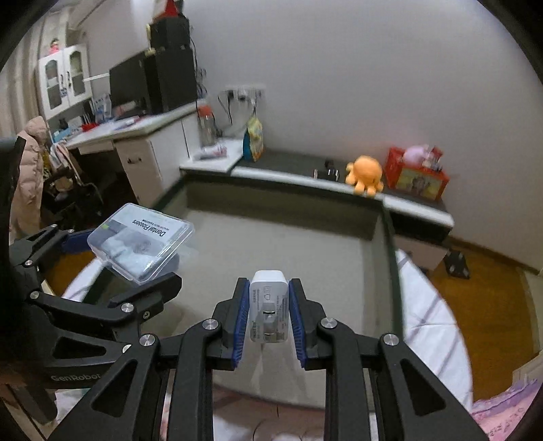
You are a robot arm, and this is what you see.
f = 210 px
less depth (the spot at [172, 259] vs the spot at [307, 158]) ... the spot at [172, 259]
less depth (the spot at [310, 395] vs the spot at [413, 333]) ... the spot at [310, 395]
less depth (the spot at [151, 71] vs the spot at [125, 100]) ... the spot at [151, 71]
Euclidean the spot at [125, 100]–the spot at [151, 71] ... 0.54 m
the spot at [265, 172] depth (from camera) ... 0.99 m
